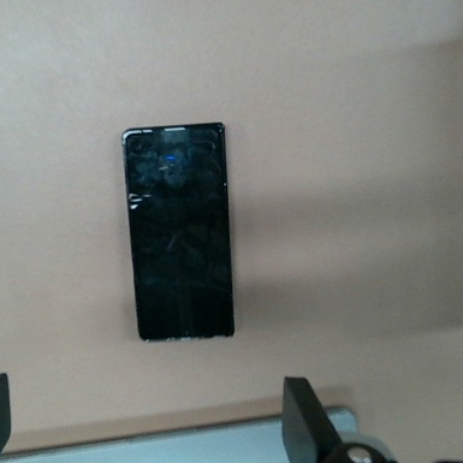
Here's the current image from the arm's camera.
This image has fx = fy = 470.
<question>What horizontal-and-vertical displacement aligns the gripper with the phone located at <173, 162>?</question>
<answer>Approximately 0.007 m to the right and 0.080 m up.</answer>
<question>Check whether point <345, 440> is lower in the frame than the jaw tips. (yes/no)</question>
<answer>Yes.</answer>
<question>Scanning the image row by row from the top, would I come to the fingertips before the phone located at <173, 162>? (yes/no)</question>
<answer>No.</answer>
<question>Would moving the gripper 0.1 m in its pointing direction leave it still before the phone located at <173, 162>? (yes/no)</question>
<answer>Yes</answer>
